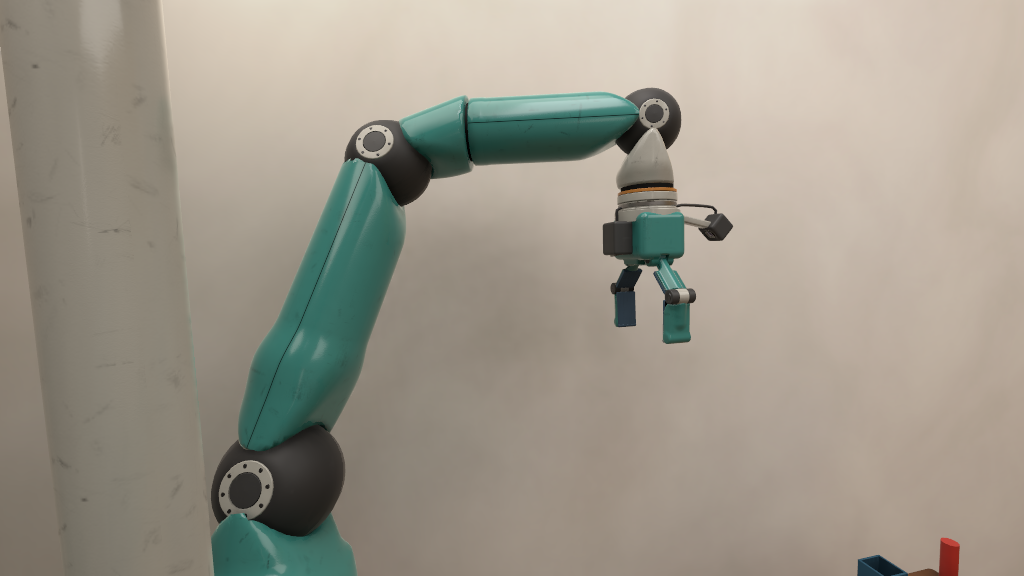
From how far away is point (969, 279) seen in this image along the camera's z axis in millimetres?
844

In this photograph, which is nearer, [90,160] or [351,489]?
[90,160]

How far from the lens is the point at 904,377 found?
0.824 meters

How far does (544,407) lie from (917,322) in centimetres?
75.9

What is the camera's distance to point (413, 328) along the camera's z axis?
0.614 meters

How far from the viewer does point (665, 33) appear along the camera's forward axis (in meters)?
0.669

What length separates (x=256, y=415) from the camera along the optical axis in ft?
1.204

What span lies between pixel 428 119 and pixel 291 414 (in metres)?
0.312

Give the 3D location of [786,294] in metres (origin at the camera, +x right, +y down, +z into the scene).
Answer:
(0.485, 0.011, 0.751)

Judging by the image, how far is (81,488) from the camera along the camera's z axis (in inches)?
6.78

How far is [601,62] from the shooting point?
0.649 meters

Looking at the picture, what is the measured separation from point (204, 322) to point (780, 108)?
0.943 metres

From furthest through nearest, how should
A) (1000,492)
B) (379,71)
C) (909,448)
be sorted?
(1000,492)
(909,448)
(379,71)

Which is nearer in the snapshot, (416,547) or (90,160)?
(90,160)

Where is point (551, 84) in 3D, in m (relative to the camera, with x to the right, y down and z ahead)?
(0.059, -0.304, 0.635)

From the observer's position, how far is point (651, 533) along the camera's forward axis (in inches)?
28.49

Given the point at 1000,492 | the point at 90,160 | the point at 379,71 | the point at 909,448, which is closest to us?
the point at 90,160

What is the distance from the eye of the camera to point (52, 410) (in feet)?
0.561

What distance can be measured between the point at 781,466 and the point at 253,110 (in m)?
1.020

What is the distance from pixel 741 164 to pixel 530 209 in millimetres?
376

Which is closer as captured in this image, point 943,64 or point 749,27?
point 749,27

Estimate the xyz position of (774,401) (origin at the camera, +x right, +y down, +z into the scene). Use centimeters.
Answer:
(47.0, 20.3, 76.1)

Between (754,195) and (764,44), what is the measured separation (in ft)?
0.817
